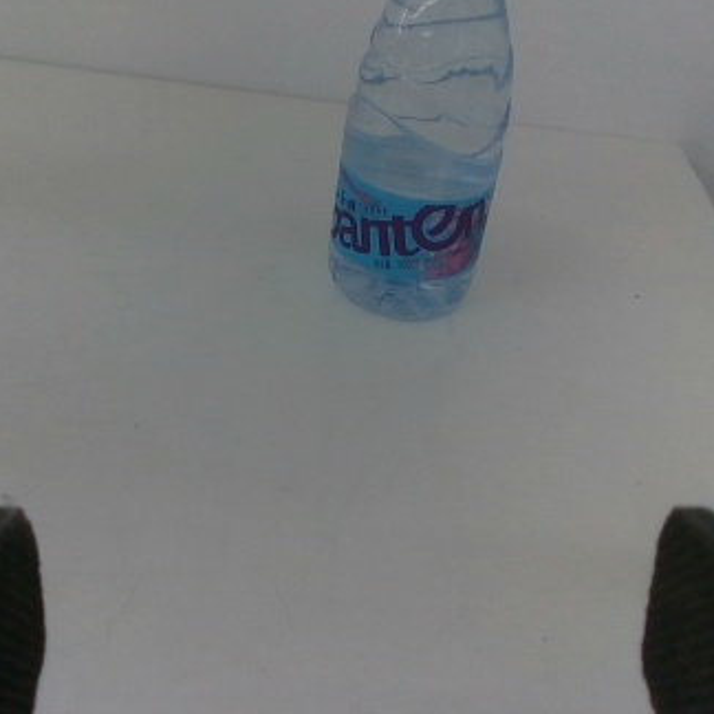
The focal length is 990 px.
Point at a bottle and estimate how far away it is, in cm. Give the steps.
Pixel: (428, 111)
Edge pixels: (351, 102), (503, 128)
Size in pixels = √((503 − 351)² + (128 − 102)²) = 154 px
Actual size ≈ 6.1 cm
Depth = focal length × actual size ÷ size in pixels = 990 × 6.1 ÷ 154 = 39.2 cm
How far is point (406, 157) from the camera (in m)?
0.393
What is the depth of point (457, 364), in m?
0.408
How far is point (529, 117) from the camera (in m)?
0.633
